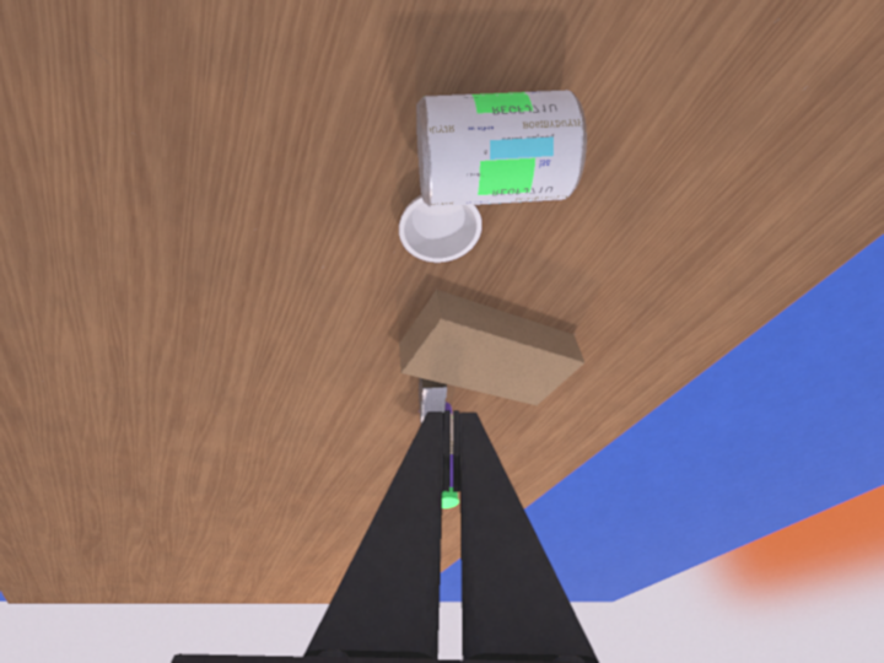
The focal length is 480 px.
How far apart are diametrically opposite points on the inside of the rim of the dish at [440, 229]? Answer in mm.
63

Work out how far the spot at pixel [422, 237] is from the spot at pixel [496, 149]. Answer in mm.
140

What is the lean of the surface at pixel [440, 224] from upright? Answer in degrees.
90

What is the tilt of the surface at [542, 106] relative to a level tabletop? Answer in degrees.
73

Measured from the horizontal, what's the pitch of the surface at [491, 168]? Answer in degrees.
9

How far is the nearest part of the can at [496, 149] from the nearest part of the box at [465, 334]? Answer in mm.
129

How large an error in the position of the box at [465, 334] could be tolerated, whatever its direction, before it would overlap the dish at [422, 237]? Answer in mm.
52

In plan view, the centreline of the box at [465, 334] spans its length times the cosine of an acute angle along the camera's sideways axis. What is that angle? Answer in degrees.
29

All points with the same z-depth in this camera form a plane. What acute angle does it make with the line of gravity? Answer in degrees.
42

